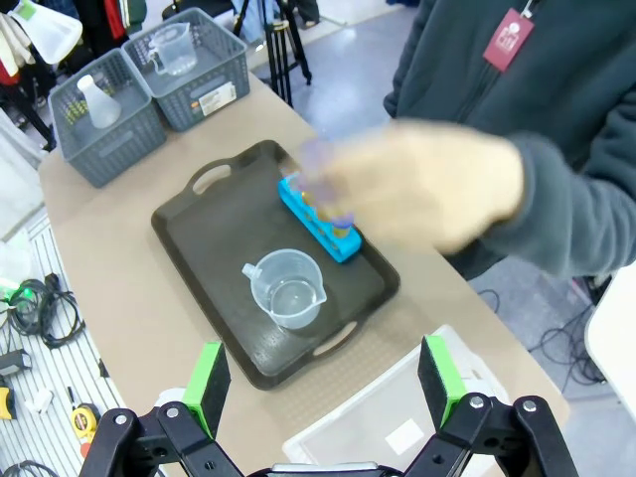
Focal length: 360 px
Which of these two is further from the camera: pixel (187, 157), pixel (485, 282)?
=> Pixel (485, 282)
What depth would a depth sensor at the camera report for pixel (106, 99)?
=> Approximately 71.9 centimeters
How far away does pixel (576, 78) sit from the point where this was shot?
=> Approximately 32.2 centimeters
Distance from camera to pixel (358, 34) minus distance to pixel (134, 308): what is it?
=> Approximately 168.4 centimeters
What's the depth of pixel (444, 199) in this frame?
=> Approximately 21.7 centimeters
